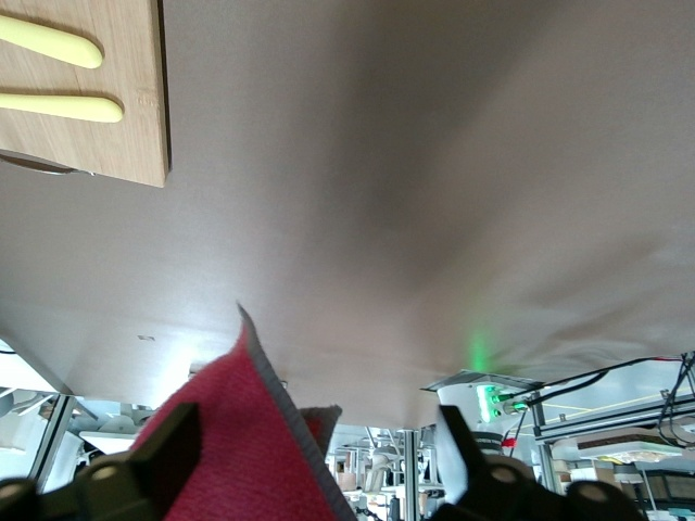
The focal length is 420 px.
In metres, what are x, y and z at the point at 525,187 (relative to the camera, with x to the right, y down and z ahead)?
(0.164, -0.071, 0.394)

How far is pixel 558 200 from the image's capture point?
40.7 cm

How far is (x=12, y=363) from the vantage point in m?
1.001

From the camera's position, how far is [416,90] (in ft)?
1.014

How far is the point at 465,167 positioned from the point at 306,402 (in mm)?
1015

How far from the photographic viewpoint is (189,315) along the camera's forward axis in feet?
2.298

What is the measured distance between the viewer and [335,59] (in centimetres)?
29.1

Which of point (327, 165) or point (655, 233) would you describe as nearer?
point (327, 165)

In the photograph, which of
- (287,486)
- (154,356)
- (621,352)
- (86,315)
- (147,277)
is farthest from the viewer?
(154,356)

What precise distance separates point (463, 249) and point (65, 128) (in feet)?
1.324

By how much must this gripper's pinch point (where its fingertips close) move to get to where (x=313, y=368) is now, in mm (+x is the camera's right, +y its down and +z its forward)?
(-71, 176, 769)

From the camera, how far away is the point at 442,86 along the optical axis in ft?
1.000

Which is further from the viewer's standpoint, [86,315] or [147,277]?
[86,315]

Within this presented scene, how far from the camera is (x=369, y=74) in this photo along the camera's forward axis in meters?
0.300

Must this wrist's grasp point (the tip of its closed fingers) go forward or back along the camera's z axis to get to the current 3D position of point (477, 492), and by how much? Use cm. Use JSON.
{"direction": "back", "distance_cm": 6.5}

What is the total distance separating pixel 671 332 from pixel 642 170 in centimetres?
45.3

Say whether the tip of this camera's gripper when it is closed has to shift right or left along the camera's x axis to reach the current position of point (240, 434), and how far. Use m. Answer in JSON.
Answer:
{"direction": "left", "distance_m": 0.028}

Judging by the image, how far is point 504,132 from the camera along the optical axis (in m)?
0.339

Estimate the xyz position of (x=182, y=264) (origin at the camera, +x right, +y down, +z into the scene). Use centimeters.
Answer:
(-21.9, 0.3, 54.9)

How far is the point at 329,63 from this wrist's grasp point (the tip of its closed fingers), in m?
0.238

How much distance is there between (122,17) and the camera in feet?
0.856

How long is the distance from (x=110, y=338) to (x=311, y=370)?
0.416m

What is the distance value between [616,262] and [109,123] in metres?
0.548

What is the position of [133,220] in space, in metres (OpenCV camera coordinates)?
(-0.243, -0.046, 0.468)

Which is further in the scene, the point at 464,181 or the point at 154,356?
the point at 154,356

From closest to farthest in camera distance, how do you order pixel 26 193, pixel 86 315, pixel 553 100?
pixel 553 100
pixel 26 193
pixel 86 315

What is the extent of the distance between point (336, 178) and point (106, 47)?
0.657 feet
